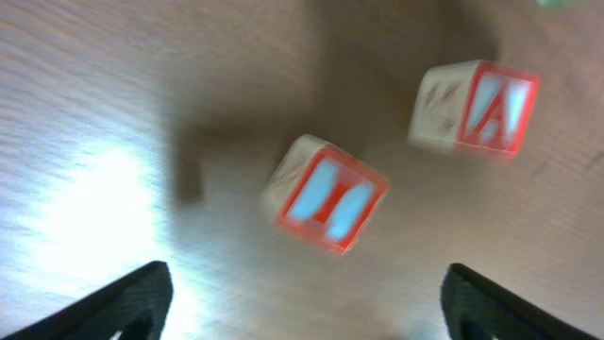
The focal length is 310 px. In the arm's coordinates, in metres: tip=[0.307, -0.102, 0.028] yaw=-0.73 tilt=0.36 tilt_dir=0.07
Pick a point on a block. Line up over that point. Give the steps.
Block: pixel (324, 193)
Going straight down, the gripper lands at: (278, 230)
Gap right in the picture: about 0.010 m
Gap up in the picture: about 0.025 m
Picture right, in the arm's axes = (cos(yaw), sin(yaw)) = (cos(-0.73), sin(-0.73)) = (0.745, -0.667)
Picture up, in the arm's axes = (-sin(yaw), cos(yaw)) = (0.667, 0.745)
Move = gap right * picture right + gap up * picture up = 0.010 * (0.745, -0.667) + 0.025 * (0.667, 0.745) = (0.024, 0.012) m
Target = tip + move = (0.307, -0.102) + (0.024, 0.012) = (0.331, -0.090) m
Length of the move = sqrt(0.024^2 + 0.012^2) = 0.027 m
Lined up already (within 0.02 m)? 0.027 >= 0.02, so no
